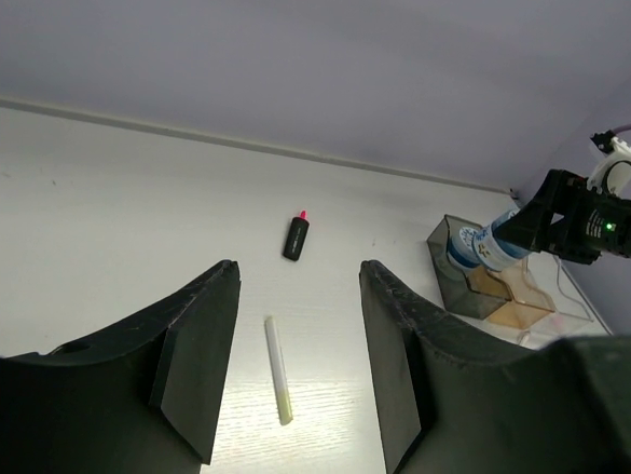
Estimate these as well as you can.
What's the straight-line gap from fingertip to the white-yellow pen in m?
0.358 m
